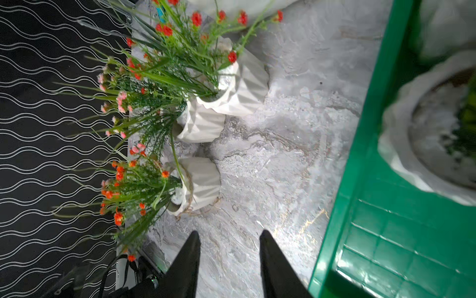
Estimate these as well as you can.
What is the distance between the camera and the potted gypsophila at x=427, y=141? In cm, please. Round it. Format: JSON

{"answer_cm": 11}

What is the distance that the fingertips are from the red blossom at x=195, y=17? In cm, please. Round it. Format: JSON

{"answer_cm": 17}

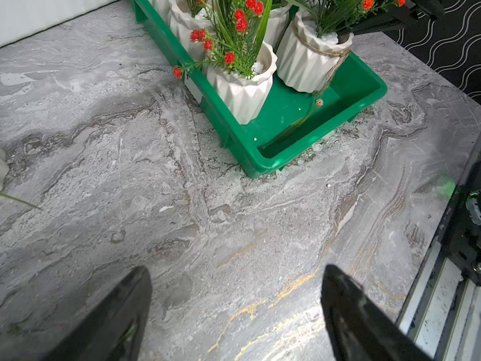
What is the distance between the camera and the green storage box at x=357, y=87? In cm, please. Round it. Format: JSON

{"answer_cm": 37}

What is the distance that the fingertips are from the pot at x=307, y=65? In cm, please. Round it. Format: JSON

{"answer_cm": 30}

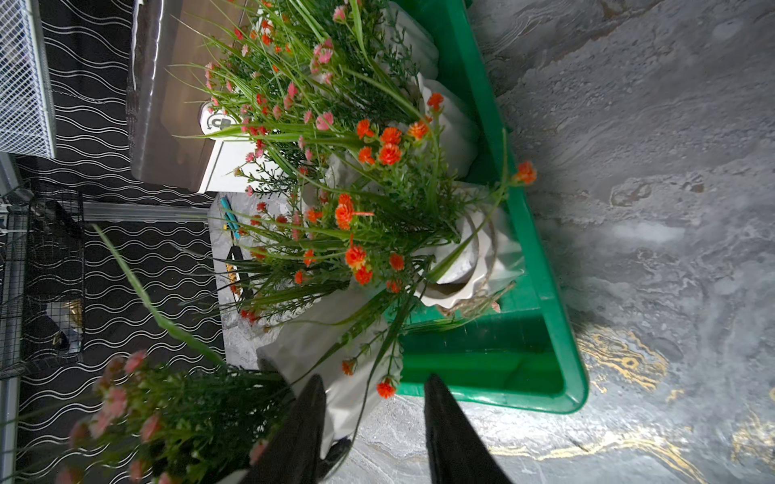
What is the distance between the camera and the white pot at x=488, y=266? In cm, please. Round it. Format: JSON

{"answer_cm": 18}

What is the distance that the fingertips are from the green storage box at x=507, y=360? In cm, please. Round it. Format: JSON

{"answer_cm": 18}

